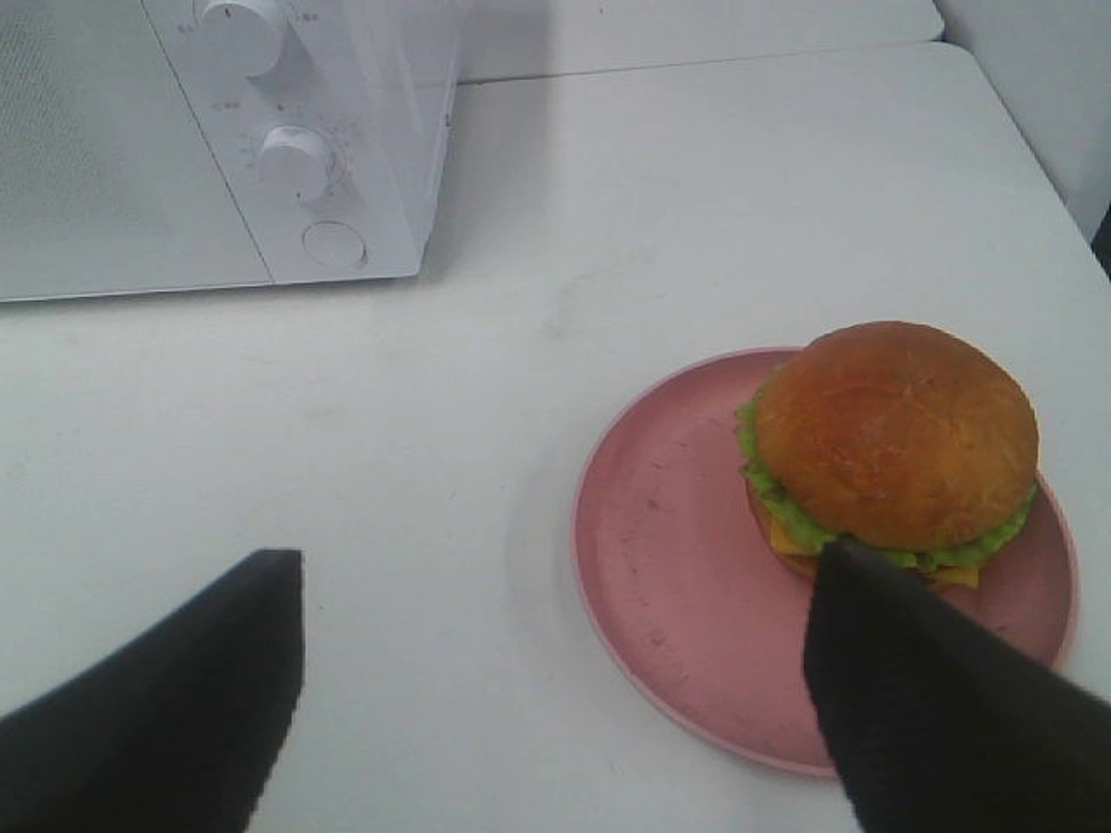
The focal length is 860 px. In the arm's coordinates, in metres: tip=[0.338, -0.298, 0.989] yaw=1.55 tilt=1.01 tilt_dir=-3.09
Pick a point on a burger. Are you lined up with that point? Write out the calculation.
Burger: pixel (896, 427)
Where the gripper would land, going straight down: below the image
Gap right in the image ≈ 0.113 m
Gap up in the image ≈ 0.132 m
Image right, in the arm's axes = (cos(yaw), sin(yaw)) = (cos(1.55), sin(1.55)) = (0.021, 1.000)
Image up, in the arm's axes = (-sin(yaw), cos(yaw)) = (-1.000, 0.021)
Move = gap right × image right + gap up × image up = 0.113 × (0.021, 1.000) + 0.132 × (-1.000, 0.021) = (-0.130, 0.116) m
Target = tip + move = (0.338, -0.298) + (-0.130, 0.116) = (0.208, -0.182) m
Distance to move = √((-0.130)² + 0.116²) = 0.174 m
Lined up (within 0.02 m)? 0.174 ≥ 0.02, so no
